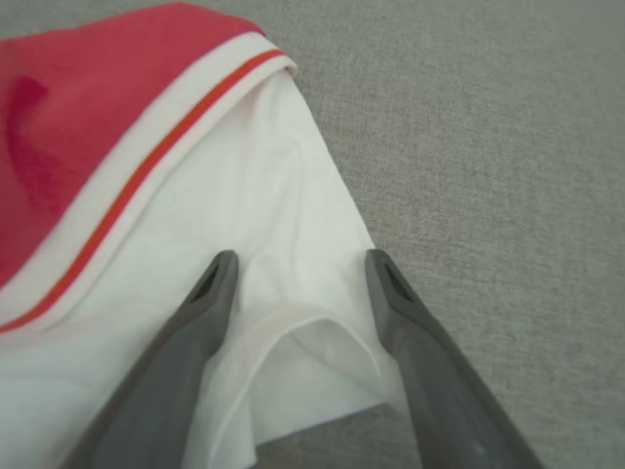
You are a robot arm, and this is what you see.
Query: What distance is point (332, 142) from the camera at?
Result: 0.119 m
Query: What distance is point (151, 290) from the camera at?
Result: 0.090 m
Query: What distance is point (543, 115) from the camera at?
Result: 0.145 m
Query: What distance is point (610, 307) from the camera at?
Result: 0.111 m
